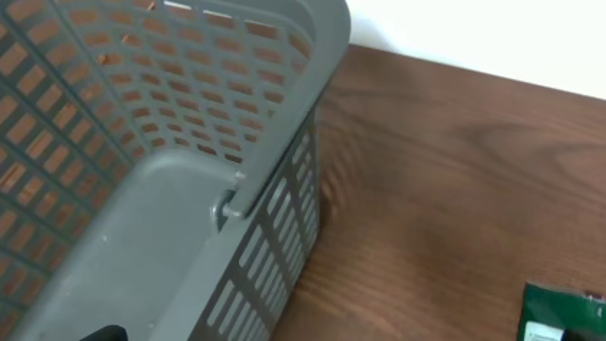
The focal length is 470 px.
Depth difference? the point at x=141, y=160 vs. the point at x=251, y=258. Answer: 28.5 centimetres
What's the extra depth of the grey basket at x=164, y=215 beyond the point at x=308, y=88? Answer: 28.7 centimetres
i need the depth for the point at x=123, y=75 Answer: 47.3 centimetres
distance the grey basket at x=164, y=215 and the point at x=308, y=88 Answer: 33.9 centimetres
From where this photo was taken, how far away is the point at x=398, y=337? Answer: 43.4 centimetres
